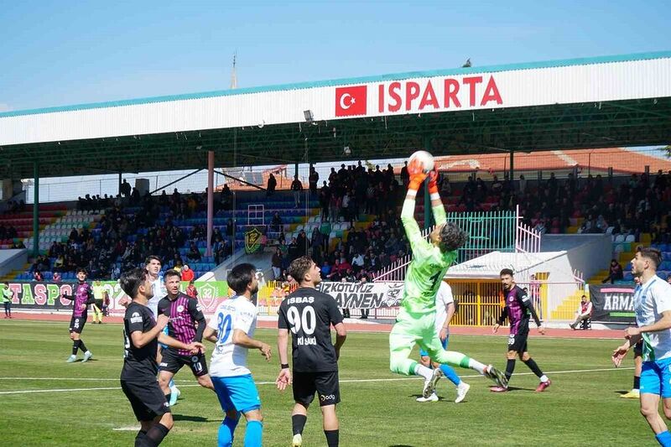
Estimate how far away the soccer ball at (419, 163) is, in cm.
990.6
